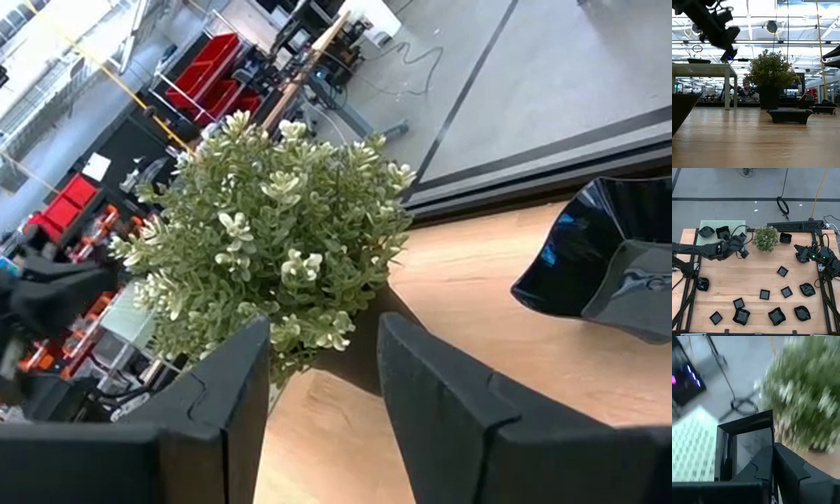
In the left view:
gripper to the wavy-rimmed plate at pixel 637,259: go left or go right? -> Right.
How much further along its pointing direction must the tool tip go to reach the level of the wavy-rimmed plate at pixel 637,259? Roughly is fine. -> Approx. 0.14 meters.
